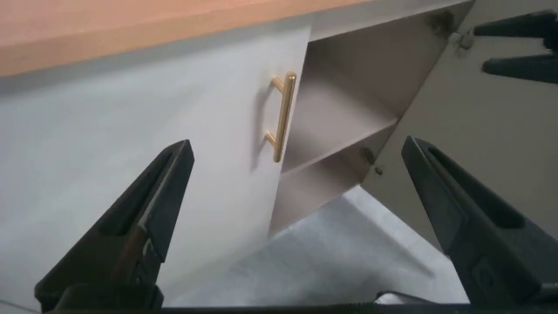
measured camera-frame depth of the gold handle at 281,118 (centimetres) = 34.4
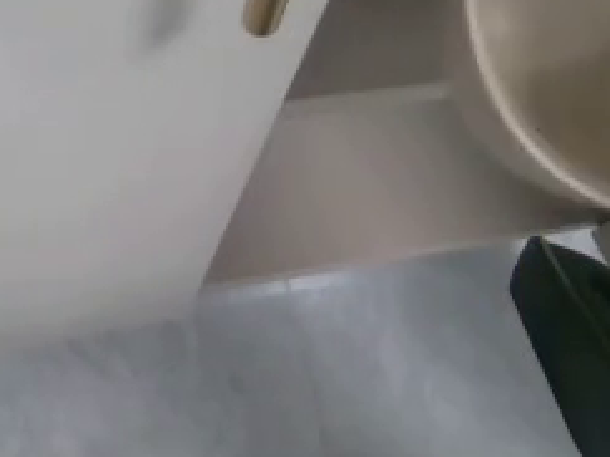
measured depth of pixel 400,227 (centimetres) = 75.1
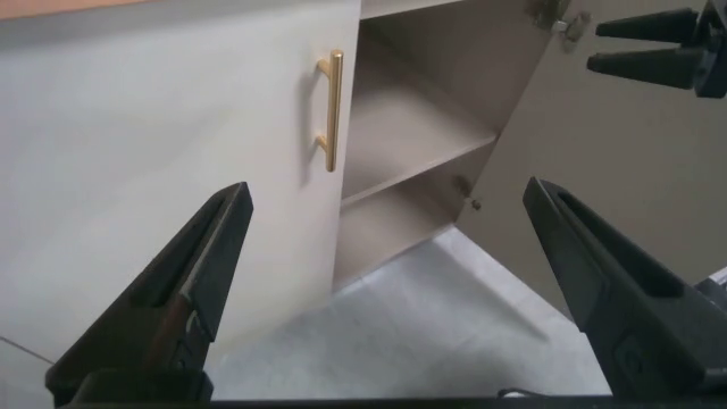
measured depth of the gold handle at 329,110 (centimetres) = 36.1
